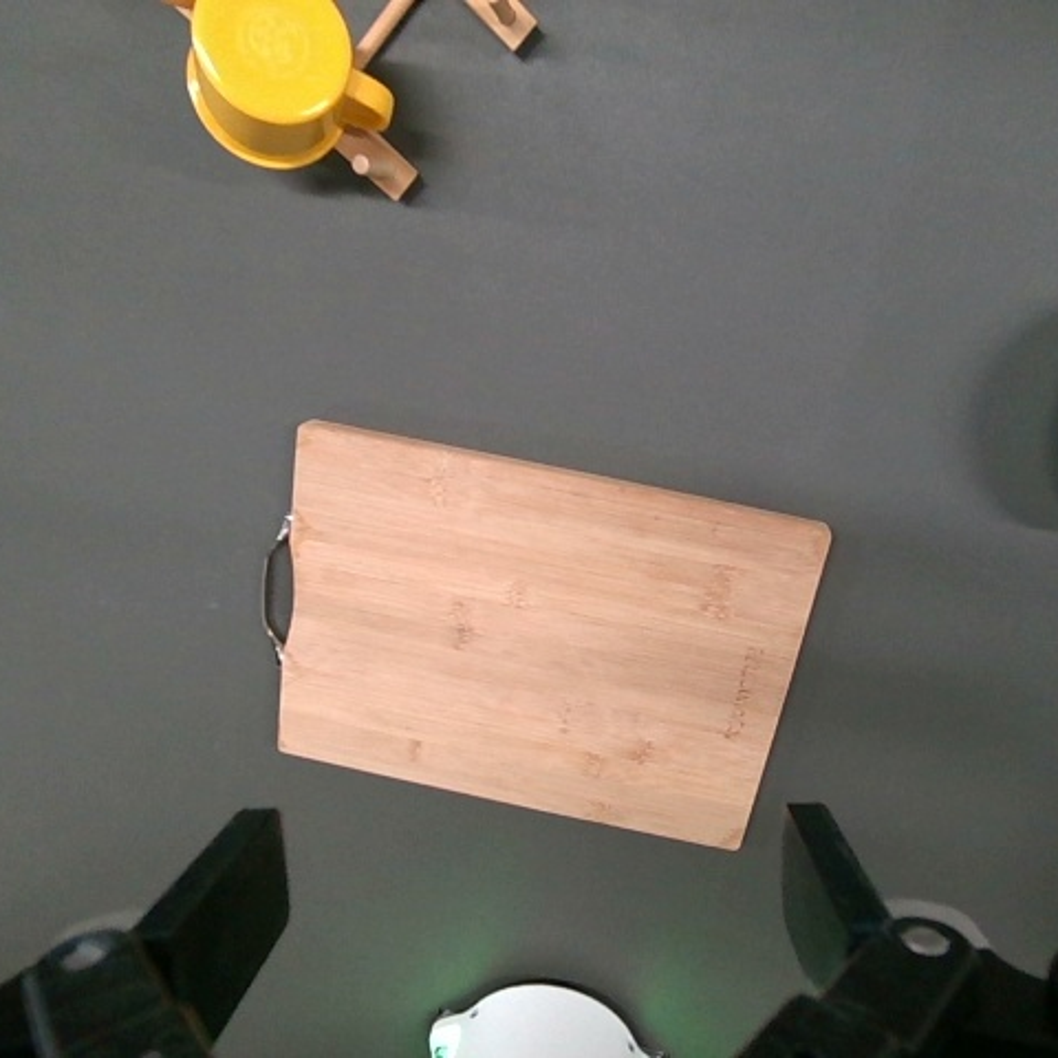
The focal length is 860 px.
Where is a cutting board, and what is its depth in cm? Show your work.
Location: (523, 633)
Edge pixels: (293, 584), (785, 688)
Size in pixels = √((785 − 293)² + (688 − 584)²) = 503 px
Physical size ≈ 32.5 cm
Depth = focal length × physical size ÷ size in pixels = 860 × 32.5 ÷ 503 = 55.6 cm
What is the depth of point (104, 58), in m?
0.480
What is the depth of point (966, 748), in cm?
55.9
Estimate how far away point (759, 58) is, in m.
0.449
